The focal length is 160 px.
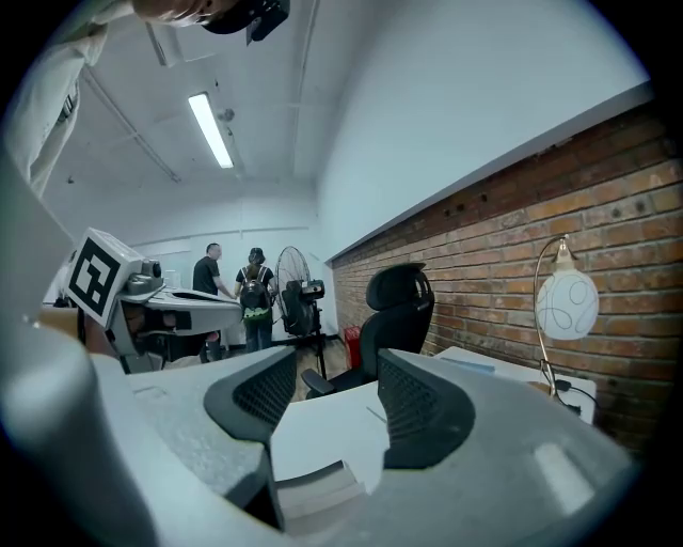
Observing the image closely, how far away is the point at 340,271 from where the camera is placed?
7.998 feet

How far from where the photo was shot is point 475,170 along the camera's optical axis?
1.295 ft

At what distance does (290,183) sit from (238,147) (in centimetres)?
120.0

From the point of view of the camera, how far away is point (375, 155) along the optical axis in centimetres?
95.6

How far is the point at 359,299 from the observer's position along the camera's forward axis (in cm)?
184.1

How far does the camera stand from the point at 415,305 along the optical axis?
0.559 m

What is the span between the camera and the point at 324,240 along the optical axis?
8.660 ft

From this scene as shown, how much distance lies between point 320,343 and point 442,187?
4.669 feet

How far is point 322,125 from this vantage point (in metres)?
1.732

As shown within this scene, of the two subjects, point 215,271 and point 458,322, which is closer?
point 458,322

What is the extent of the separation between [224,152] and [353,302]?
264.8 cm

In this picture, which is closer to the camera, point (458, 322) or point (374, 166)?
point (458, 322)

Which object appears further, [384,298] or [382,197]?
[382,197]

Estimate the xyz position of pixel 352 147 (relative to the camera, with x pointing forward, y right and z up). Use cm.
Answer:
(125.3, 13.4, 110.4)

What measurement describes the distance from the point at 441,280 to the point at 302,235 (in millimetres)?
2653

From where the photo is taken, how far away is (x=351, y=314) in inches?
83.98

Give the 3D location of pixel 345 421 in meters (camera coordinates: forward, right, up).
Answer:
(0.345, 0.020, -0.407)

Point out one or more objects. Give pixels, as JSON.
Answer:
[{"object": "case", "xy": [310, 487]}]
